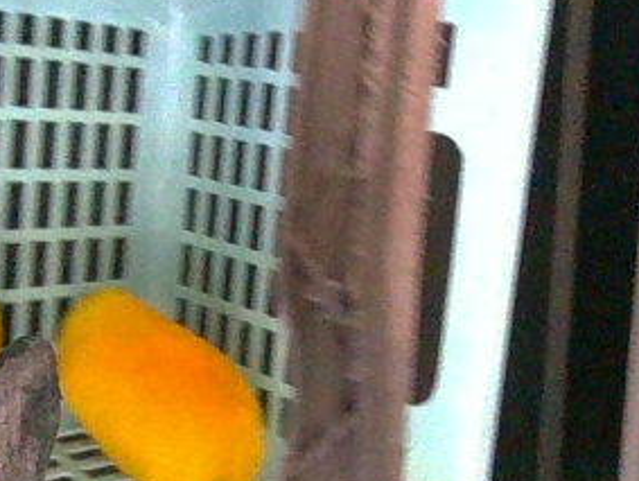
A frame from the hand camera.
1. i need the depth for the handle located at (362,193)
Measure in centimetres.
approx. 11.5 centimetres
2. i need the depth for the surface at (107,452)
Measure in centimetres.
approx. 39.6 centimetres
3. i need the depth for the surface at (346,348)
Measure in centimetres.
approx. 11.8 centimetres
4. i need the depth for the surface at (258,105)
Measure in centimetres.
approx. 40.5 centimetres
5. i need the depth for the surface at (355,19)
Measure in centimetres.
approx. 11.2 centimetres
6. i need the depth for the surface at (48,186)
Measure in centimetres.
approx. 41.0 centimetres
